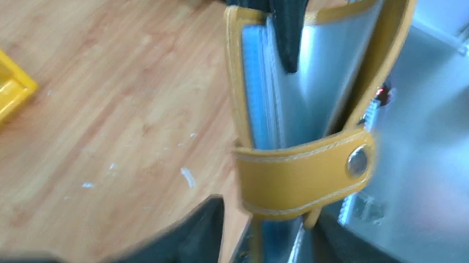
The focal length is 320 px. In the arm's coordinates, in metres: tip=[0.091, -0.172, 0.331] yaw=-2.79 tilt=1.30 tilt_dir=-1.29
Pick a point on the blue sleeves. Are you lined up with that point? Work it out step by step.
Blue sleeves: pixel (256, 82)
Where the gripper would land, going straight down: (266, 206)
Error right in the picture ≈ -0.018 m
Error up in the picture ≈ 0.021 m
Picture right, in the arm's axes = (cos(yaw), sin(yaw)) = (cos(-2.79), sin(-2.79)) = (-0.939, -0.344)
Picture up, in the arm's axes = (-sin(yaw), cos(yaw)) = (0.344, -0.939)
Move = error right × picture right + error up × picture up = -0.018 × (-0.939, -0.344) + 0.021 × (0.344, -0.939) = (0.024, -0.014) m
Goal = tip + move = (0.091, -0.172) + (0.024, -0.014) = (0.115, -0.186) m
Distance to move = √(0.024² + (-0.014)²) = 0.028 m
Lined up (within 0.02 m)? 0.028 ≥ 0.02, so no
